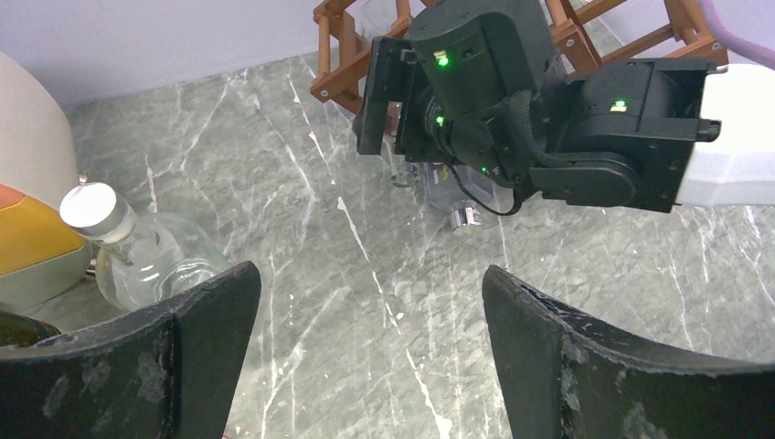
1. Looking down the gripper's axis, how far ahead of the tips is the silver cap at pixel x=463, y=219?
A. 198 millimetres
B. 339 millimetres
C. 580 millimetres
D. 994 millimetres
A.
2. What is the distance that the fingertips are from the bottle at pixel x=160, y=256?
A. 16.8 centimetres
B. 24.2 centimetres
B.
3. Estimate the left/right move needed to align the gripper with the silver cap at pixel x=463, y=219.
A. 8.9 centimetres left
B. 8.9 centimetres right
B.
